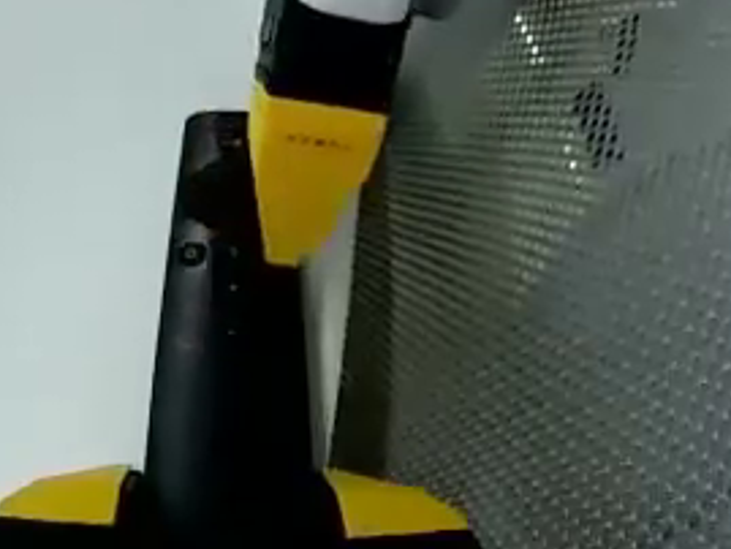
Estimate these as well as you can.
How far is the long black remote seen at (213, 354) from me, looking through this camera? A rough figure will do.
5 inches

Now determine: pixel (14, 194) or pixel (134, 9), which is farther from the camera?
pixel (134, 9)

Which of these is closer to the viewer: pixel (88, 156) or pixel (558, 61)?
pixel (558, 61)

